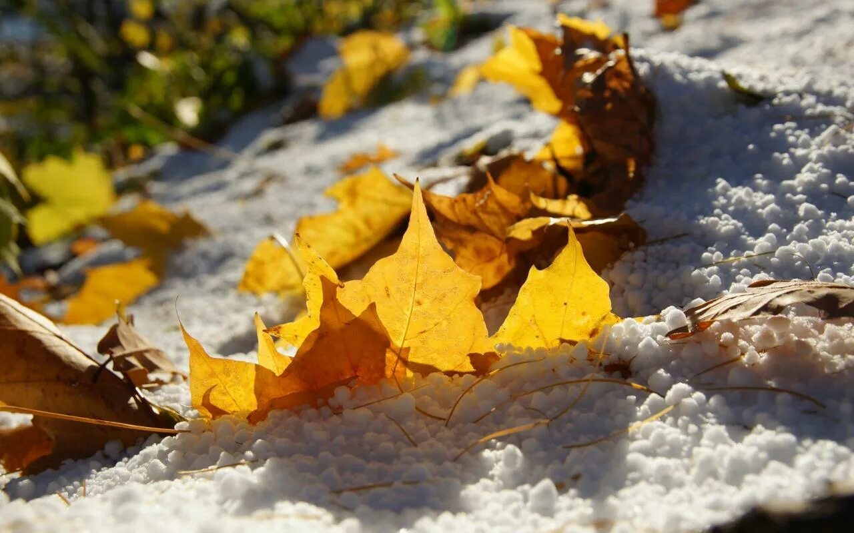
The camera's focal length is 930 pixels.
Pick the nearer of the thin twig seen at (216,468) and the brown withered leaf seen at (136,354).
The thin twig
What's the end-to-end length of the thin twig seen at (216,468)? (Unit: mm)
Approx. 27 mm
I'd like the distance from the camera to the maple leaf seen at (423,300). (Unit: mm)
Approx. 321 mm
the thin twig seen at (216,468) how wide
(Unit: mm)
Approx. 1 mm
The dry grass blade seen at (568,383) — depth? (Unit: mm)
Approx. 311 mm
